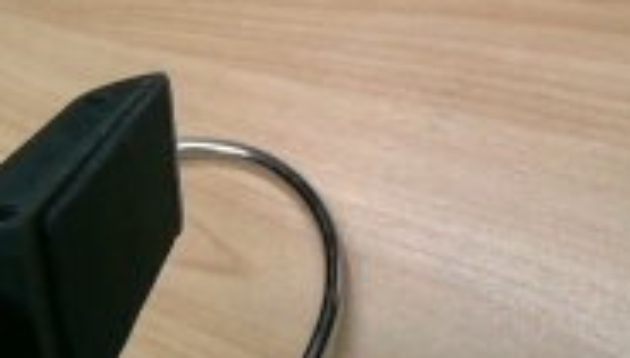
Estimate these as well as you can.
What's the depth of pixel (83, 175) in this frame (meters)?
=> 0.078 m.
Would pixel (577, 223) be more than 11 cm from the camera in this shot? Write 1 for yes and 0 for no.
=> 1
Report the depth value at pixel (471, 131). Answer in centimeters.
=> 15.8 cm.
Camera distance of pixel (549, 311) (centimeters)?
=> 13.1 cm.
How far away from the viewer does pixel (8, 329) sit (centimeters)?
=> 7.1 cm.
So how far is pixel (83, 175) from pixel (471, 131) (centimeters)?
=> 9.9 cm.
